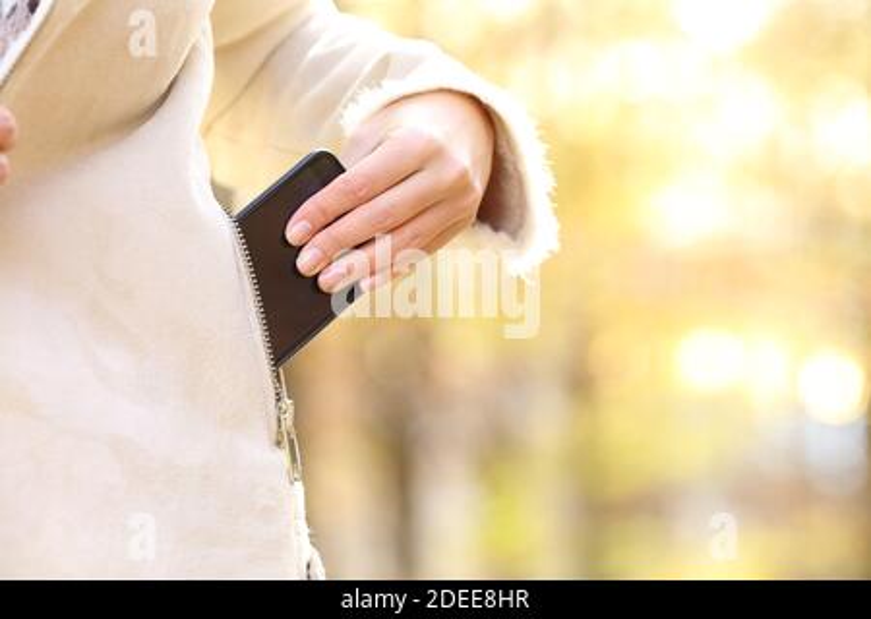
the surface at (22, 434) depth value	1.001 metres
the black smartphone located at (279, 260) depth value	1.087 metres
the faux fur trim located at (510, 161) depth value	1.153 metres
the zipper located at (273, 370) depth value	1.057 metres
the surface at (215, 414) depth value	1.031 metres
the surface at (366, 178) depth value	1.095 metres
